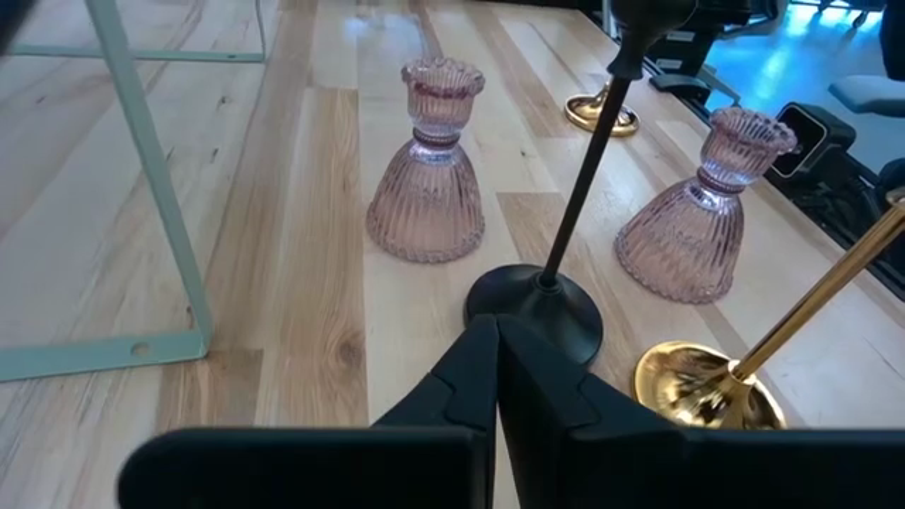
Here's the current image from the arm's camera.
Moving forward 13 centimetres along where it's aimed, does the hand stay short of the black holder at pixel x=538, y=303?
no
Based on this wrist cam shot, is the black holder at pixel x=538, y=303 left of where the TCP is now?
no
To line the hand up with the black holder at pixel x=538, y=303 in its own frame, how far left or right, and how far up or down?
right: 2.9 centimetres, down: 4.1 centimetres
